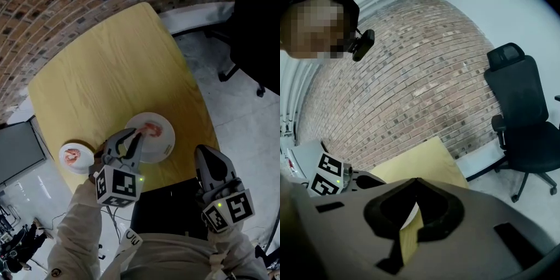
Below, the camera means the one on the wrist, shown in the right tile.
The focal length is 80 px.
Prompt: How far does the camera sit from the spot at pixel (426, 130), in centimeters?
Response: Maybe 73.8 centimeters.

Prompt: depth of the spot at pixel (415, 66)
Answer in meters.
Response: Maybe 0.551 meters.

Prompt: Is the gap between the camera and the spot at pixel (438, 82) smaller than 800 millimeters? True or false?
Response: true

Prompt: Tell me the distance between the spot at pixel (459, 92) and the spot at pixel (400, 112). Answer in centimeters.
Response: About 55.4 centimeters apart.

